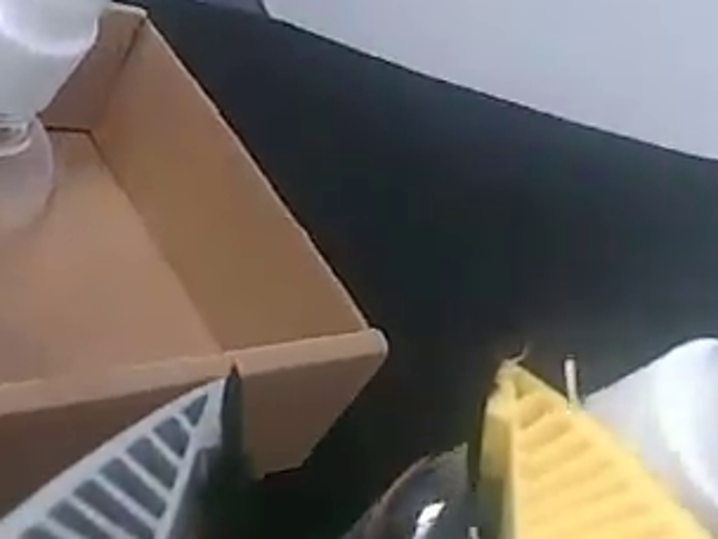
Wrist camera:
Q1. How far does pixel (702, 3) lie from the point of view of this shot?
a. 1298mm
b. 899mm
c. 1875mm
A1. b

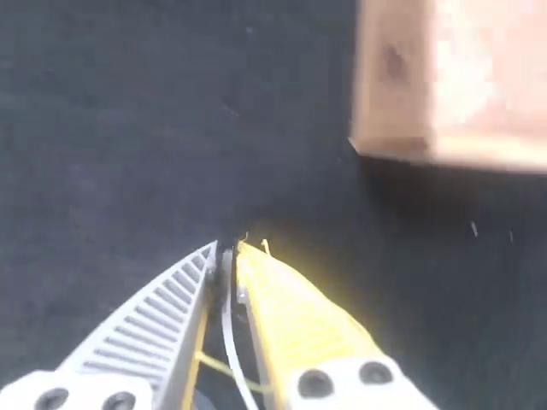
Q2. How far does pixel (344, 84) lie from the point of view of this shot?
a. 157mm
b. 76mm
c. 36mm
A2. a

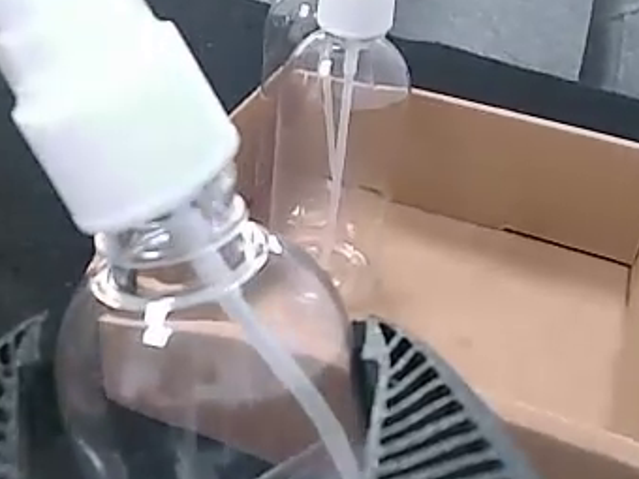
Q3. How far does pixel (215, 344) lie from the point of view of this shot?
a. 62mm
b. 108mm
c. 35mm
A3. b

